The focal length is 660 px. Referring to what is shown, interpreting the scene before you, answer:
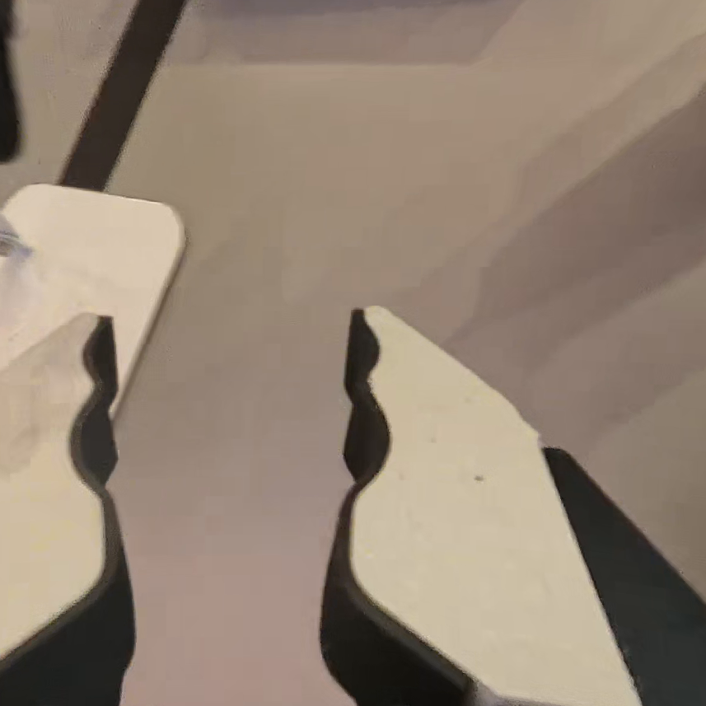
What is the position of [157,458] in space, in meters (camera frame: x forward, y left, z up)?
(0.353, 0.112, -0.059)

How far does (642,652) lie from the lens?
2.81 inches

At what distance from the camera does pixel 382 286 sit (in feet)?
1.139

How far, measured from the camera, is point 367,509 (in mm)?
82

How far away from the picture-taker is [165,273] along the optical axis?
38.5cm

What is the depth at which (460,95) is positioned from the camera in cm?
36.9

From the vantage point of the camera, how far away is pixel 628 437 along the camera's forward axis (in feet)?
0.970

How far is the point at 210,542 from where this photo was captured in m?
0.330

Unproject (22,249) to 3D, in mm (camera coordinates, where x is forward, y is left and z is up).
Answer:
(418, 228, 71)

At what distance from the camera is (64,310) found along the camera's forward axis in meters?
0.396

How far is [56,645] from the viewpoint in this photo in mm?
61
